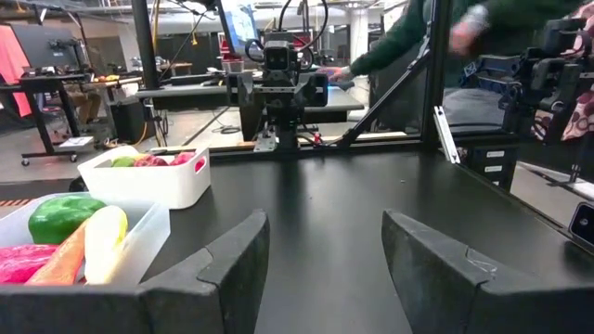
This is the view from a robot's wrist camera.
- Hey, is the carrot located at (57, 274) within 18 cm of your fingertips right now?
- No.
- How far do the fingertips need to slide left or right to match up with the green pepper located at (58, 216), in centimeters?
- Approximately 31.5 cm to the left.
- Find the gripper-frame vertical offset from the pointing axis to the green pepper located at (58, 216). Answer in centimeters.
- It's 12.8 cm down.
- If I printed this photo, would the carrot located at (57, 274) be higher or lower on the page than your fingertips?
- The carrot located at (57, 274) is lower in the photo.
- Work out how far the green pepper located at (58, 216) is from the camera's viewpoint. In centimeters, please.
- 37.5 cm from the camera.
